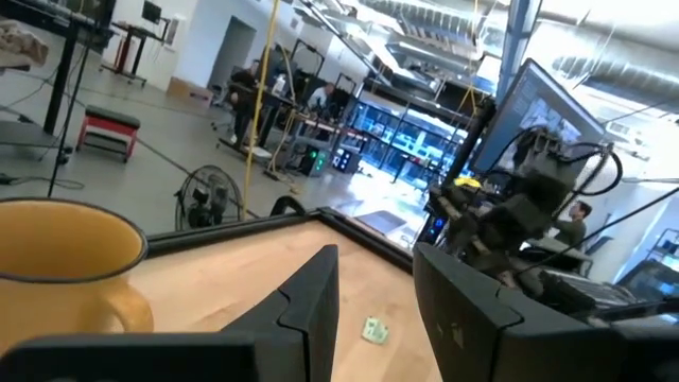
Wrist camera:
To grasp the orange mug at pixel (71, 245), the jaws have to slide left.
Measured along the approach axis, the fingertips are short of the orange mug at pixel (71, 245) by 14 cm.
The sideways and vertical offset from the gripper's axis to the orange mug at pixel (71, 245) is 23 cm left and 8 cm down.
